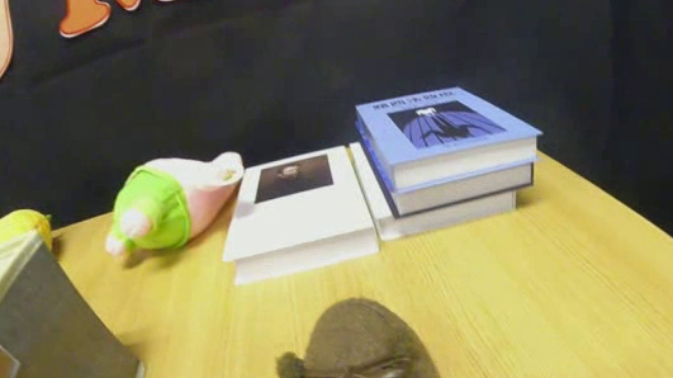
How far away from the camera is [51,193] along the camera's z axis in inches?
30.69

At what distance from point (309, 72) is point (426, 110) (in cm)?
32.3

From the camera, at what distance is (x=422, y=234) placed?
43.2 cm

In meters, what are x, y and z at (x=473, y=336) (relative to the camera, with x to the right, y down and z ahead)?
(0.101, 0.128, 0.283)

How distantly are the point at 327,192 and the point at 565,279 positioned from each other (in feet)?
1.00

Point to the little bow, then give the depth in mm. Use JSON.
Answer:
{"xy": [345, 377], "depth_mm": 203}

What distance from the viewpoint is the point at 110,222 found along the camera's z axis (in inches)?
27.75

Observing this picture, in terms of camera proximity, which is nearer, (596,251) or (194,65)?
(596,251)

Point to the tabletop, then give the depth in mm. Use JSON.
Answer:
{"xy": [598, 311], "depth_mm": 265}

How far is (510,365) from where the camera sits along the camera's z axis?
9.71 inches

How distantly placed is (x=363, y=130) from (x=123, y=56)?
518 mm

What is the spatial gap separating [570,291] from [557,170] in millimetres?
252

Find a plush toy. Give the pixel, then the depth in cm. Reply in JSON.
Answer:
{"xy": [170, 204], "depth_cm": 48.8}

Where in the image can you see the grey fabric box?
(1, 377)

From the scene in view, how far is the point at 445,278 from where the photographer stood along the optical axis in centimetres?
35.7

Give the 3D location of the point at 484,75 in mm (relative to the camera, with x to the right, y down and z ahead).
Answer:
(296, -276, 793)

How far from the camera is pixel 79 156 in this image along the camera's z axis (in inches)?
29.99

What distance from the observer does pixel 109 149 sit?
768 mm

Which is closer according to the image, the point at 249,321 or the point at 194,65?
the point at 249,321

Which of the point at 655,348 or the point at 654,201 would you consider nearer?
the point at 655,348

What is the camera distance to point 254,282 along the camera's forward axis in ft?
1.41
